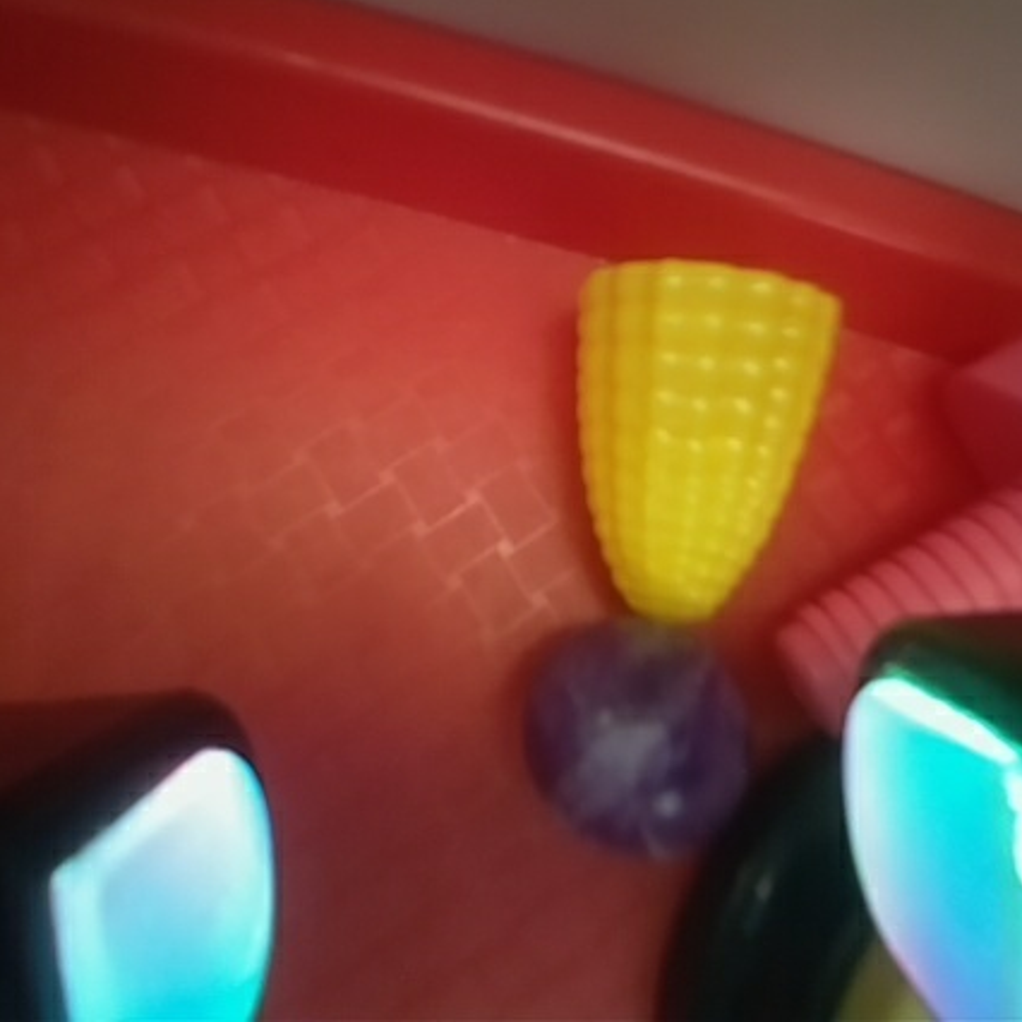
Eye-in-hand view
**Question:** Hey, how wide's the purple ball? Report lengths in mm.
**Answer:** 25 mm.

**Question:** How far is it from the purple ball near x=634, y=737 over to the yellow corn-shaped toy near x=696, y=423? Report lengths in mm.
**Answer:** 35 mm.

